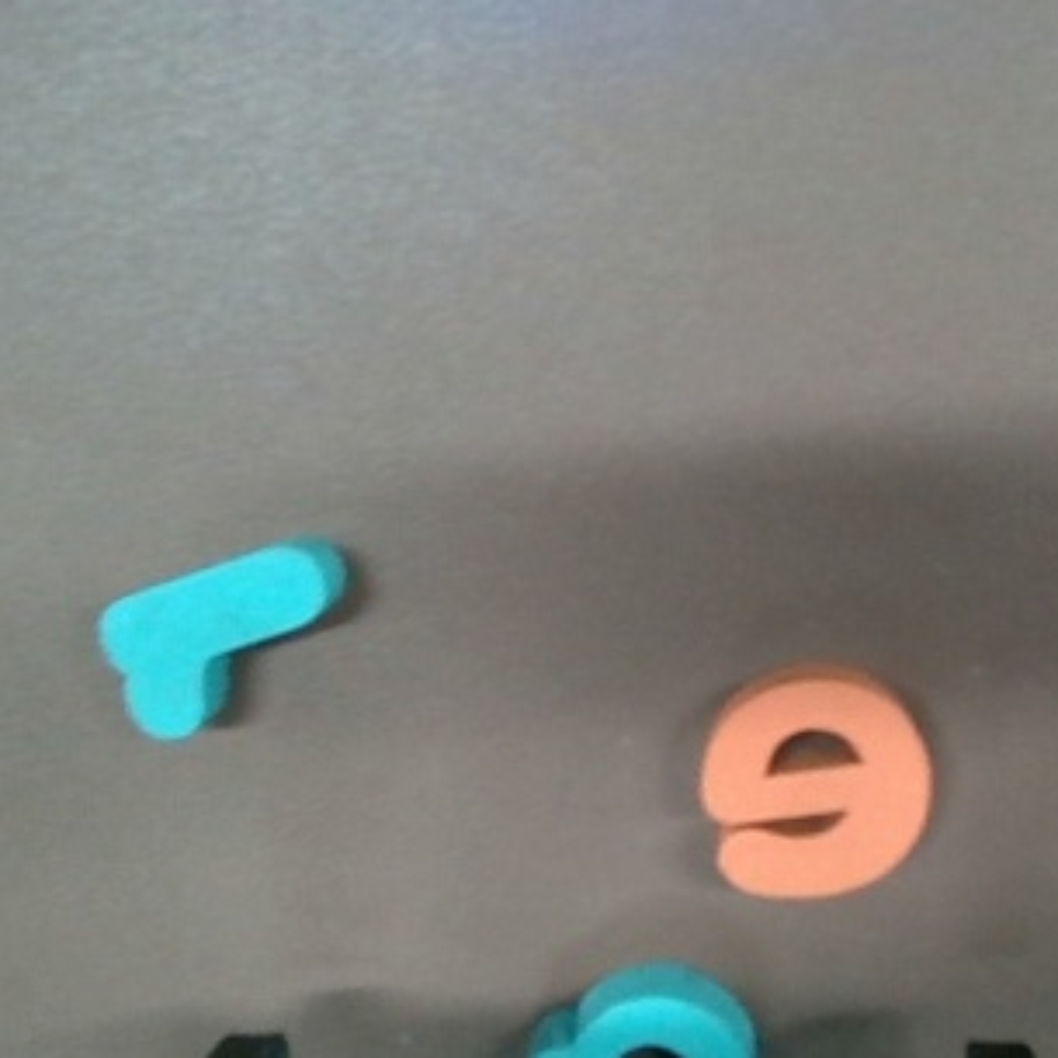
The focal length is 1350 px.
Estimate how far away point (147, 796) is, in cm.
15.6
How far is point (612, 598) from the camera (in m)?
0.15
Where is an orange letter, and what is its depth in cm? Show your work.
Position in the image: (823, 830)
Edge pixels: (702, 782), (931, 782)
Size in the image = 931 - 702 = 229 px
Actual size: about 2.5 cm
Distance = focal length * actual size / size in the image = 1350 * 2.5 / 229 = 14.7 cm
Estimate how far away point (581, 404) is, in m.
0.15
